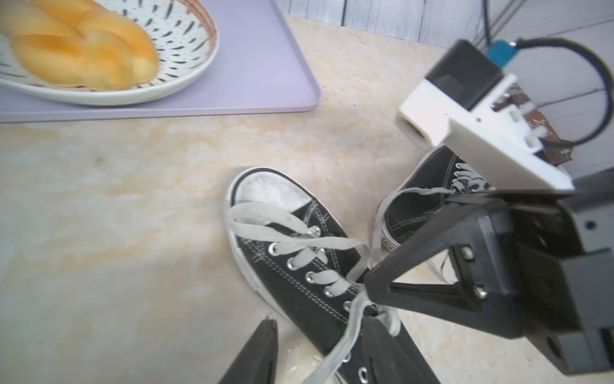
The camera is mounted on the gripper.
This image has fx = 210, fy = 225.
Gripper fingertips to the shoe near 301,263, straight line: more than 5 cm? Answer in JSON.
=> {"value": true}
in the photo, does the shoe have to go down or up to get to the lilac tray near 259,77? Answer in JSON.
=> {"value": "up"}
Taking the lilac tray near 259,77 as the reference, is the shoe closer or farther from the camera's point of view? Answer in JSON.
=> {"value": "closer"}
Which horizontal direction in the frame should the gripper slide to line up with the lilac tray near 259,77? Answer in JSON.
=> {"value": "left"}
